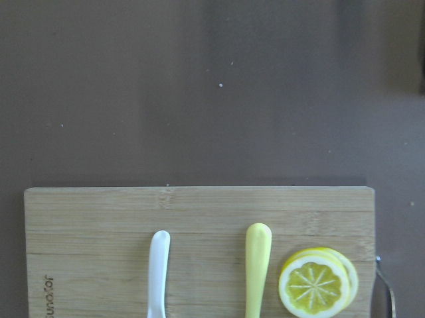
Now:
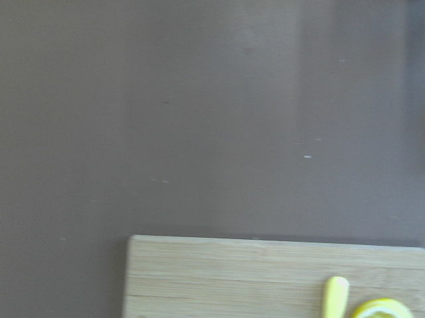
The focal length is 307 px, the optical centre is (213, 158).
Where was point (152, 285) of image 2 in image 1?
[52, 241]
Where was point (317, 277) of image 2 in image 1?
[237, 226]
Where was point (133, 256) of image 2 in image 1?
[29, 210]
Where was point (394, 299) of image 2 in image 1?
[332, 248]
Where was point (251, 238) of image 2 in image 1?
[163, 185]
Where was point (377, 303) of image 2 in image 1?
[308, 252]
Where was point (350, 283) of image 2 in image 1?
[276, 231]
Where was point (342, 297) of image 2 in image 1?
[265, 247]
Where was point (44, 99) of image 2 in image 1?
out of view
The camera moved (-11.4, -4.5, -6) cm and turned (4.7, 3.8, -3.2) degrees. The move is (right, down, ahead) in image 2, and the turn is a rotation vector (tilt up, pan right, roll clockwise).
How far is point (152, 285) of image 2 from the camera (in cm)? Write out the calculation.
In image 1: (52, 241)
Lens distortion: small
Corrected for the turn = (52, 241) rotated by (-4.7, -3.8, 3.2) degrees = (15, 262)
Disparity in x = 15 - 152 = -137 px
Pixels from centre = 15 - 213 = -198 px
Depth = (focal length × move right - pixels from centre × move ahead) / disparity = (307 × (-11.4) - (-198) × (-6)) / (-137) = (-3499.8 - 1188) / (-137) = -4687.8 / (-137) = 34.2 cm
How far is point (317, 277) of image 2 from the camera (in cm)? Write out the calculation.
In image 1: (237, 226)
Lens distortion: small
Corrected for the turn = (237, 226) rotated by (-4.7, -3.8, 3.2) degrees = (212, 253)
Disparity in x = 212 - 317 = -105 px
Pixels from centre = 212 - 213 = -1 px
Depth = (focal length × move right - pixels from centre × move ahead) / disparity = (307 × (-11.4) - (-1) × (-6)) / (-105) = (-3499.8 - 6) / (-105) = -3505.8 / (-105) = 33.4 cm
